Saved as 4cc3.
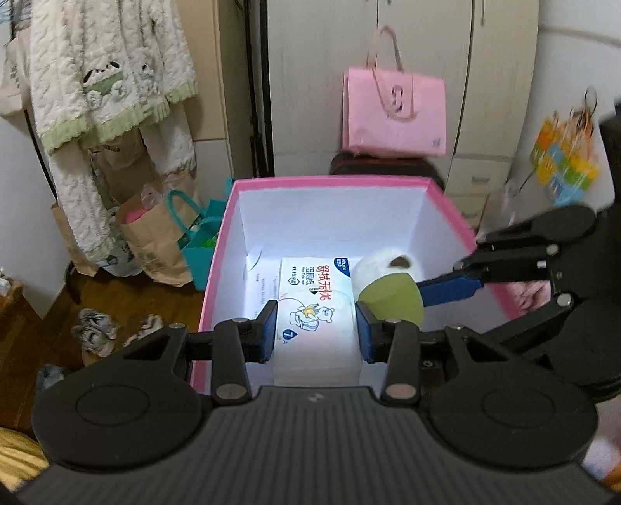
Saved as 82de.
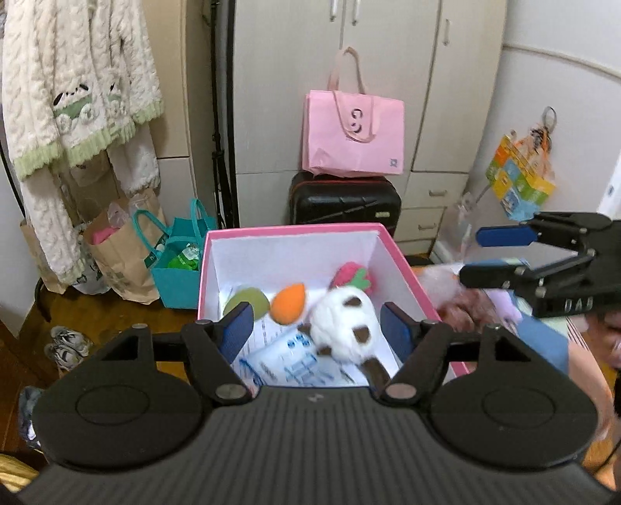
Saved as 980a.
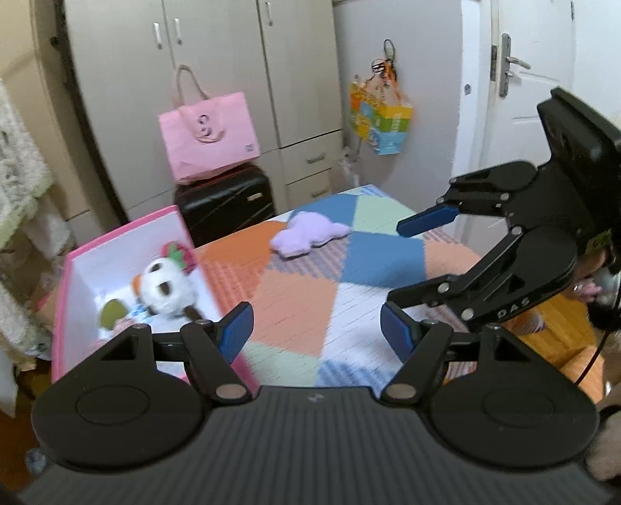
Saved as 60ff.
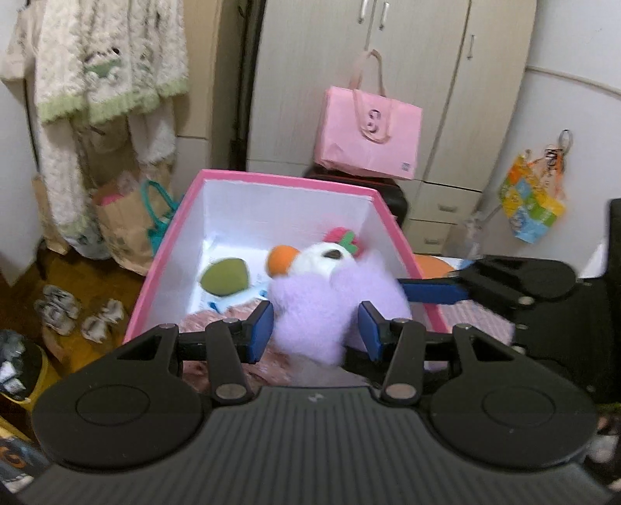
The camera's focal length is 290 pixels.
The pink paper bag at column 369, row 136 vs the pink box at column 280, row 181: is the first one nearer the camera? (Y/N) N.
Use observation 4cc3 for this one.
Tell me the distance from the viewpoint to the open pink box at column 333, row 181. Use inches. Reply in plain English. Close to 11.2 inches.
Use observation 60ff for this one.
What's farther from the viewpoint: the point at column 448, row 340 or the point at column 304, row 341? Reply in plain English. That's the point at column 304, row 341.
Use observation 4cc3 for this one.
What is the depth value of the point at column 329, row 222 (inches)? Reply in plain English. I'd say 12.3 inches.
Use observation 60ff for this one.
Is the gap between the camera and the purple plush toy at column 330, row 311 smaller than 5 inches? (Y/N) N.
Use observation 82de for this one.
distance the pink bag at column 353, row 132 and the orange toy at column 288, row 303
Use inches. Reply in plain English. That's roughly 26.9 inches.
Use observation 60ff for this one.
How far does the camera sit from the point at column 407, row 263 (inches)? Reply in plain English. I'd say 9.8 inches.
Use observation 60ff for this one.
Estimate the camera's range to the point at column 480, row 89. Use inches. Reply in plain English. 34.7 inches.
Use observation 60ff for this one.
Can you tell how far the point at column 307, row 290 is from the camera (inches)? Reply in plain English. I'd say 6.1 inches.
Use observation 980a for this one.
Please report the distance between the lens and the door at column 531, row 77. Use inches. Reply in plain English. It's about 28.6 inches away.
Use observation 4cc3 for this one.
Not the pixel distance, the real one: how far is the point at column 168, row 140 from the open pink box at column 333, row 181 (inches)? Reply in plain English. They're about 34.2 inches apart.
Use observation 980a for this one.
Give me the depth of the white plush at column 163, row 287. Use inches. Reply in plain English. Maybe 13.3 inches.
